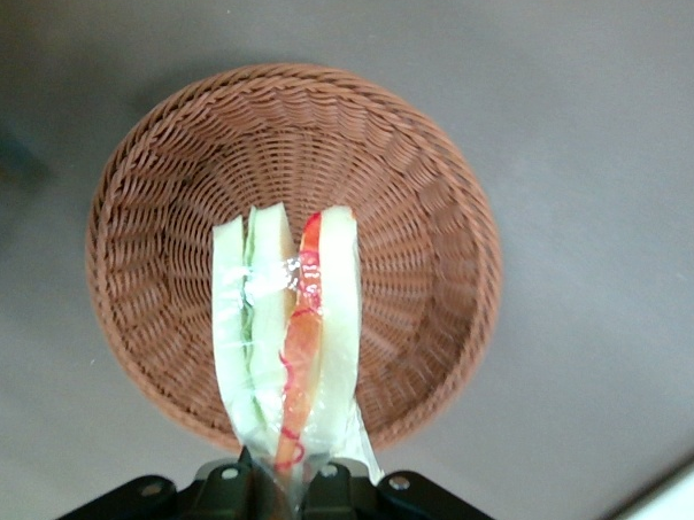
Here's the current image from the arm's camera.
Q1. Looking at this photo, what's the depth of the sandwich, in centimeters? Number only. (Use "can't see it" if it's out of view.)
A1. 12.3

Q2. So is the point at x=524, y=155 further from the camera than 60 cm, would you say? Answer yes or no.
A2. No

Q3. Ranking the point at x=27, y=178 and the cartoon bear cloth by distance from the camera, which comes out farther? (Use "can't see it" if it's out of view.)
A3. can't see it

